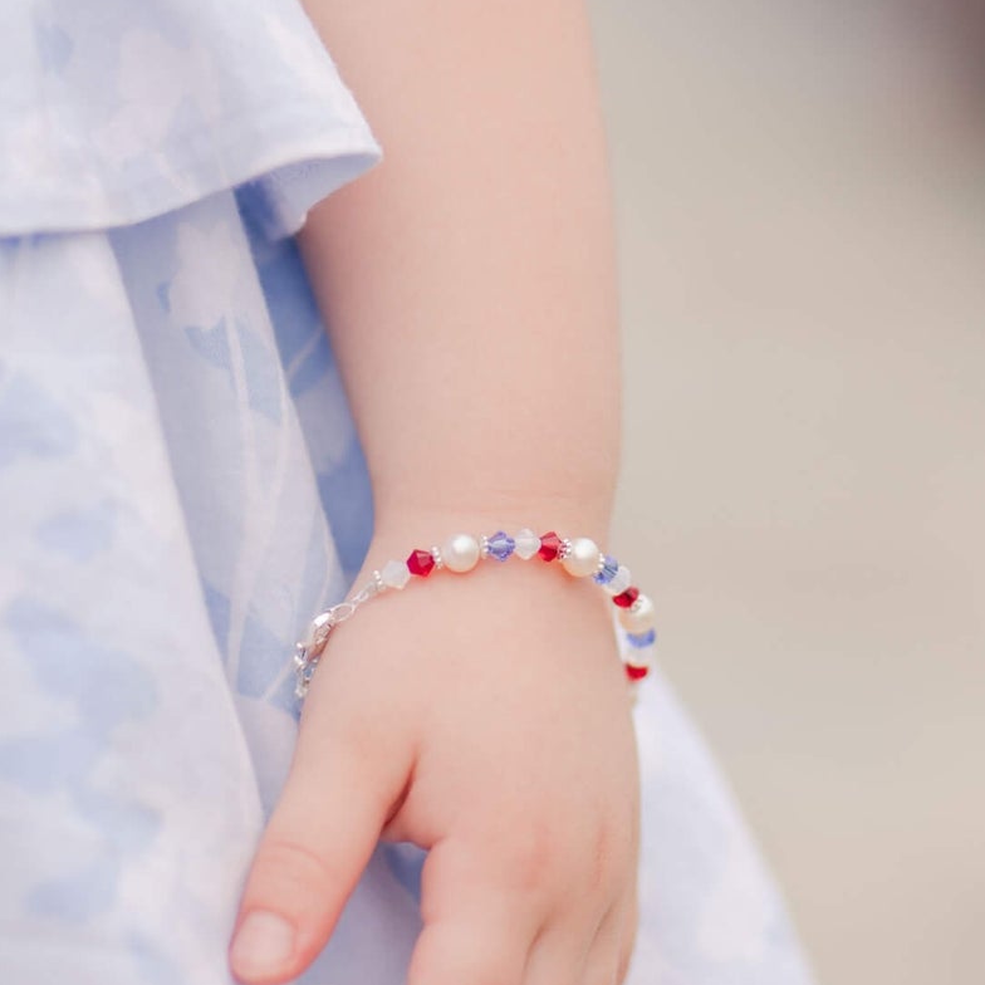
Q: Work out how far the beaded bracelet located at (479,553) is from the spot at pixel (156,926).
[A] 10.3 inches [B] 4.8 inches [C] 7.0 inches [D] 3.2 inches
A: [D] 3.2 inches
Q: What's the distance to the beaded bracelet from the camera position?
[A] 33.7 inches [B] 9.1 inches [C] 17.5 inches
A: [C] 17.5 inches
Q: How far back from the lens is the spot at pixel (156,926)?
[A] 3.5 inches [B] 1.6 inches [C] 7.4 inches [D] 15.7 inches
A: [D] 15.7 inches
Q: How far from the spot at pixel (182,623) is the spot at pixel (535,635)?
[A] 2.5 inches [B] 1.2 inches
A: [A] 2.5 inches
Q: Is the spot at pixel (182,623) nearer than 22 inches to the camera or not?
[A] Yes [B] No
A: [A] Yes
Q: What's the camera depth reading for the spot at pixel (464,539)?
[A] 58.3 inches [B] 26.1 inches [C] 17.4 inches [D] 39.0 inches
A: [C] 17.4 inches
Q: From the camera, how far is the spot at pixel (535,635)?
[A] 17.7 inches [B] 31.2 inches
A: [A] 17.7 inches
